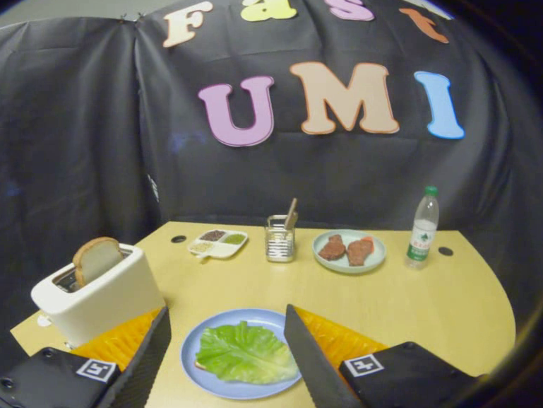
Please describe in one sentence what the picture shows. Two gripper fingers extend over a yellow table holding a white toaster with bread, a leafy green on a blue plate, a plate of meat, a divided dish, a metal holder and a bottle, with colourful letters on a black curtain behind.
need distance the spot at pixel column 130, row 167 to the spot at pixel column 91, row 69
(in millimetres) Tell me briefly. Roughly 602 millimetres.
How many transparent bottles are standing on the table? One bottle
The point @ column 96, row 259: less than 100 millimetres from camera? No.
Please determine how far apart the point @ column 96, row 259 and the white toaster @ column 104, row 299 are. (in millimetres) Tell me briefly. Roughly 72 millimetres in a straight line.
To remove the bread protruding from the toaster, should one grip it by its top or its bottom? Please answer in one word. Top
